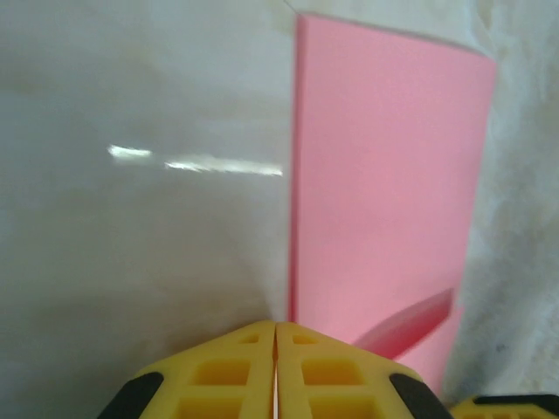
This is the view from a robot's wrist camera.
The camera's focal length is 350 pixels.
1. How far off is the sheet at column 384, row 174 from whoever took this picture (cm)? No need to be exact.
11 cm
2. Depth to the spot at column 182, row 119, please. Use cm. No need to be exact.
7 cm
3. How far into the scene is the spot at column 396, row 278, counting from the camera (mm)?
124 mm
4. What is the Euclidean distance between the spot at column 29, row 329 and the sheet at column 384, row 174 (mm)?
98 mm
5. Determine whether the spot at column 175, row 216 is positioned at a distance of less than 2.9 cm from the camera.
no
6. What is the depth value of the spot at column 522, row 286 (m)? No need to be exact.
0.21 m
